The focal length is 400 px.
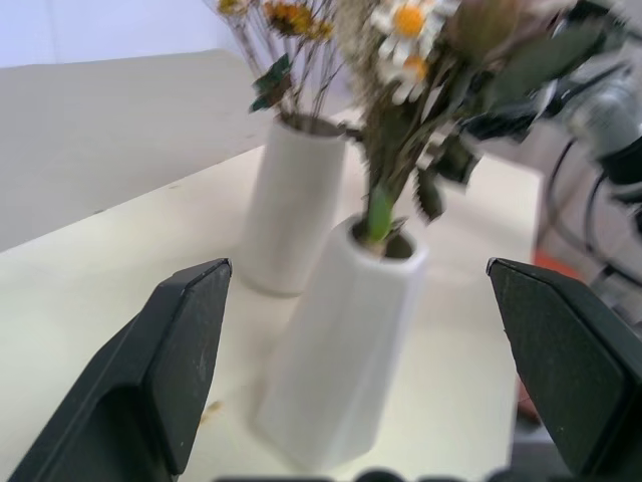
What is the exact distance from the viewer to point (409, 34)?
143 millimetres

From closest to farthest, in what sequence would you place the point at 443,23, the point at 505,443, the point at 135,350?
1. the point at 135,350
2. the point at 443,23
3. the point at 505,443

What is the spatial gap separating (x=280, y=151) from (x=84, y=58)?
60.3cm

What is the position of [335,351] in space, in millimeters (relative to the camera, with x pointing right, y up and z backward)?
(7, -51, -184)

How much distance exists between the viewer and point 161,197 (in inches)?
16.43

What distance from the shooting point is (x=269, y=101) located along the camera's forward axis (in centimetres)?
27.4

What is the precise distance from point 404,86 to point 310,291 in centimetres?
9.8

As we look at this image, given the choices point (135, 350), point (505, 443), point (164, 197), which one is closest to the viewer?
point (135, 350)

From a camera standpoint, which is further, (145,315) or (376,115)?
(376,115)

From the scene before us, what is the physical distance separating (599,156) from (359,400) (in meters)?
0.324

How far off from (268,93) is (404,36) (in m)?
0.144

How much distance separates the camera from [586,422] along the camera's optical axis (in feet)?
0.220

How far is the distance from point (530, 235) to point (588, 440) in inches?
20.53

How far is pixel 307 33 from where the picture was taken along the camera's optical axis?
24.8cm

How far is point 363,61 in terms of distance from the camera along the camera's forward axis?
0.150 meters

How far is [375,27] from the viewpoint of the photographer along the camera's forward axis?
145mm

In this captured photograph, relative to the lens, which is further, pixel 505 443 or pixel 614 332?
pixel 505 443

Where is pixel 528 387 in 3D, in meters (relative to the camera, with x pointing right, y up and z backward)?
(0.046, -0.032, -0.087)

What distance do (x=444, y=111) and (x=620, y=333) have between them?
114 millimetres

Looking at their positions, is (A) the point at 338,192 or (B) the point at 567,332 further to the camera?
(A) the point at 338,192

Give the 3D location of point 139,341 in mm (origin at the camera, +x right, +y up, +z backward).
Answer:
(-29, -16, -64)

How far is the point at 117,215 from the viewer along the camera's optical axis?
380 millimetres

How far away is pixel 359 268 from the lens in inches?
6.52
